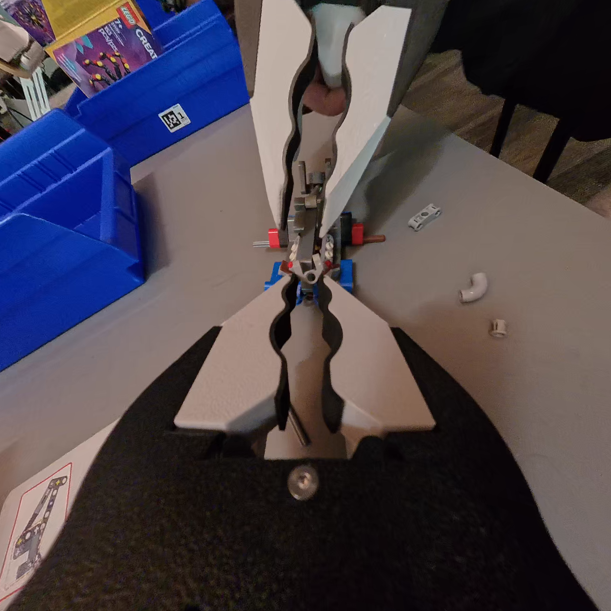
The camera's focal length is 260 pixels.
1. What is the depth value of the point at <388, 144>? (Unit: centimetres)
23.9
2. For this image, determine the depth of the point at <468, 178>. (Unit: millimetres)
194
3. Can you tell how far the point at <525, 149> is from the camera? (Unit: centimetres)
108.2
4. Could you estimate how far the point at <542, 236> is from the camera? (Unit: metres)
0.157
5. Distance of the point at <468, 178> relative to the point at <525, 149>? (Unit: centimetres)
132.2
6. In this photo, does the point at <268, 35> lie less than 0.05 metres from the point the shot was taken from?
no
